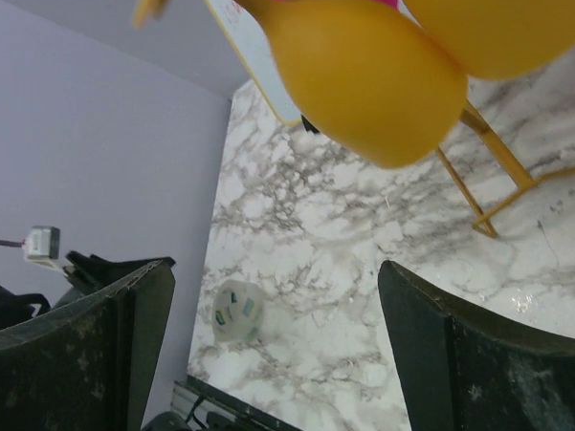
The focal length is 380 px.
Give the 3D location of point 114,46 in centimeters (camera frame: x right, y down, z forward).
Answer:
(-41.0, -40.1, 88.6)

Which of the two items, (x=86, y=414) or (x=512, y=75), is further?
(x=512, y=75)

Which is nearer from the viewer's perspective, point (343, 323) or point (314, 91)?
point (314, 91)

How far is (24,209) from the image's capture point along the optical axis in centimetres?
73.0

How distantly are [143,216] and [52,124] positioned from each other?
0.27 m

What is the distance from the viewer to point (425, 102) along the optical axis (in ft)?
0.64

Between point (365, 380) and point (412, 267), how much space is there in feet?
0.47

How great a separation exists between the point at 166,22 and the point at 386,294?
84.3 centimetres

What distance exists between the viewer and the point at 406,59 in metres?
0.19

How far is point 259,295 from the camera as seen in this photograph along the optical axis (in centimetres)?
64.9

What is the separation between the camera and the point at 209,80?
0.99 metres

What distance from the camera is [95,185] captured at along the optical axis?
0.81 meters

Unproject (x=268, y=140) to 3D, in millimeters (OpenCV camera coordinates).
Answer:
(-39, -154, 777)

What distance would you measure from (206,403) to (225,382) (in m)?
0.07

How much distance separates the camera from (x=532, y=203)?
337 millimetres

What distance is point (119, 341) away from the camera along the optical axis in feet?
0.33
